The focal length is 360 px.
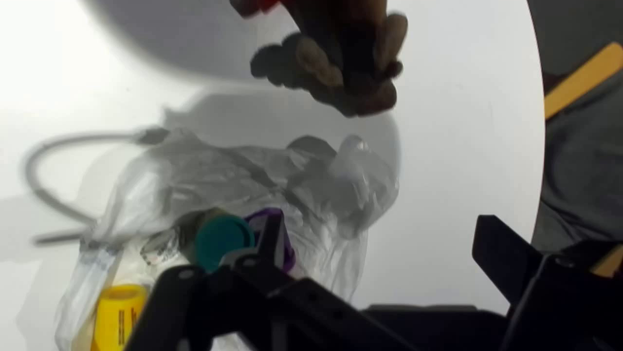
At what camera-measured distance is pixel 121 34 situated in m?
0.283

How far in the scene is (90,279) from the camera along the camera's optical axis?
0.912 ft

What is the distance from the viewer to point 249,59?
33.0 cm

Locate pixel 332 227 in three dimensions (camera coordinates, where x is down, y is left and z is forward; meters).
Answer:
(0.054, -0.021, 0.387)

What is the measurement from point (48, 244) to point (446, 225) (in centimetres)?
45.8

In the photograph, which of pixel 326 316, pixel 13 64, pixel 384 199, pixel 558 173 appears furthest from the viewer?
pixel 558 173

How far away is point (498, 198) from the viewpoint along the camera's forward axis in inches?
21.18

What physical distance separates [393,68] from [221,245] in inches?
8.58

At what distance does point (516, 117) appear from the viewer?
0.511m

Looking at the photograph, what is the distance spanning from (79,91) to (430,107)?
0.364 meters

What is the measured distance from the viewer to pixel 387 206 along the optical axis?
0.377 m

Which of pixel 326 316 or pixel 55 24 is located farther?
pixel 55 24

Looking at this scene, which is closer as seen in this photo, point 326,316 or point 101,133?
point 326,316

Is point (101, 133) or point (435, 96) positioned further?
point (435, 96)

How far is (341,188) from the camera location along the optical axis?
36.5 cm

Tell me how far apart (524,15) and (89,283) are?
0.568 m

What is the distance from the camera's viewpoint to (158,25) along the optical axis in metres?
0.292

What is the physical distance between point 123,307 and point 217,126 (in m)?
0.176

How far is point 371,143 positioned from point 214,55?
19.5cm

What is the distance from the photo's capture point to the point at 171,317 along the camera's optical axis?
0.089 meters

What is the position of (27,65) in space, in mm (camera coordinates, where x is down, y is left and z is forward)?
(-83, 210, 263)

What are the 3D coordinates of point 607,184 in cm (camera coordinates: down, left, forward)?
(2.0, -89.1, 108.0)

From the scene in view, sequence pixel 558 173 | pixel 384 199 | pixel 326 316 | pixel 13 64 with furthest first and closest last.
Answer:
pixel 558 173, pixel 384 199, pixel 13 64, pixel 326 316
